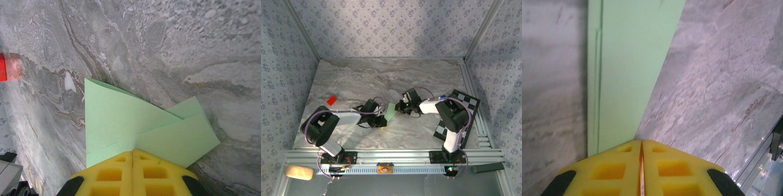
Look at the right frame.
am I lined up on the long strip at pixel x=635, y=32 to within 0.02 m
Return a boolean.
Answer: False
